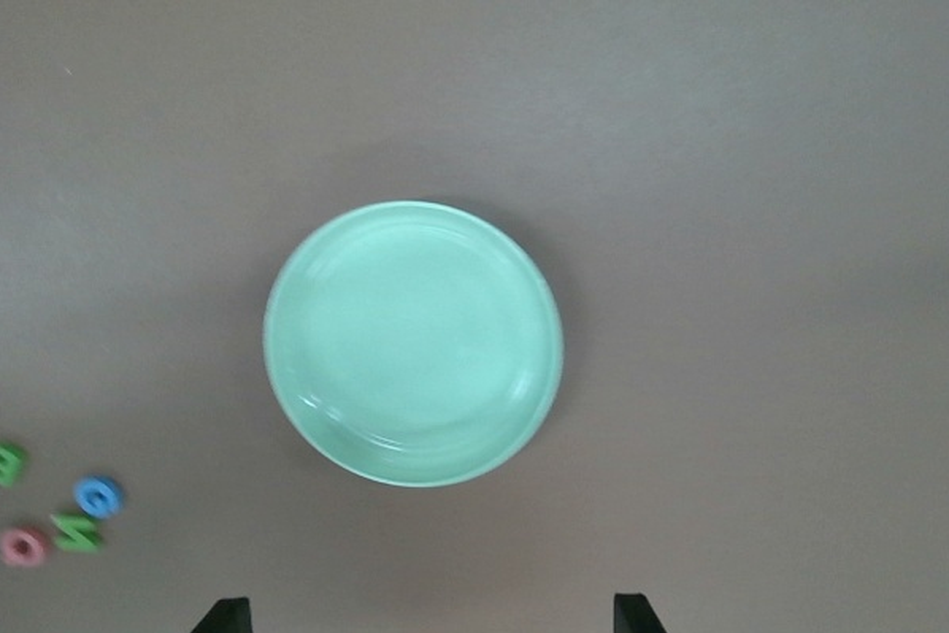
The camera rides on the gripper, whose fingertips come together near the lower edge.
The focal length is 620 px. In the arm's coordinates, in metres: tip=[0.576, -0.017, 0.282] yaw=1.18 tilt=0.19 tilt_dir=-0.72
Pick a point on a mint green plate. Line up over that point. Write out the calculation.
Mint green plate: pixel (414, 329)
Going straight down, the gripper lands at: (479, 350)
Error right in the image ~ -0.045 m
Error up in the image ~ 0.015 m
Image right, in the arm's axes = (cos(yaw), sin(yaw)) = (cos(1.18), sin(1.18)) = (0.381, 0.925)
Image up, in the arm's axes = (-sin(yaw), cos(yaw)) = (-0.925, 0.381)
Move = error right * image right + error up * image up = -0.045 * (0.381, 0.925) + 0.015 * (-0.925, 0.381) = (-0.031, -0.036) m
New position = tip + move = (0.576, -0.017) + (-0.031, -0.036) = (0.545, -0.053) m
Length of the move = sqrt((-0.031)**2 + (-0.036)**2) = 0.048 m
Lined up already (within 0.02 m)? 0.048 >= 0.02, so no
